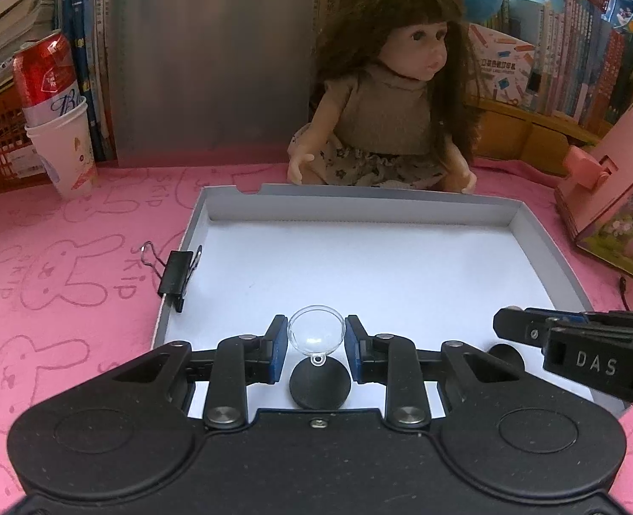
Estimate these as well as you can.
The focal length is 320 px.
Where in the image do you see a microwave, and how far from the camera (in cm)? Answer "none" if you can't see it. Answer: none
What is the direct line distance between the shared white tray at (x=545, y=242) and the spot at pixel (x=96, y=307)? No need to be exact. Answer "none" if you can't see it. Answer: 38cm
Find the pink cloth and give the pixel. Answer "none" if you can't see it. Answer: (x=78, y=250)
From where this photo was taken, how far away is the black discs at (x=320, y=389)? No need to be exact. Answer "none" if you can't see it. Answer: 16cm
Between the spot at pixel (x=168, y=74) and the spot at pixel (x=368, y=349), which is nearer the lens? Answer: the spot at pixel (x=368, y=349)
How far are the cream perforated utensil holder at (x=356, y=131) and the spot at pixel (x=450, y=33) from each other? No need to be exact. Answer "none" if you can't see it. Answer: none
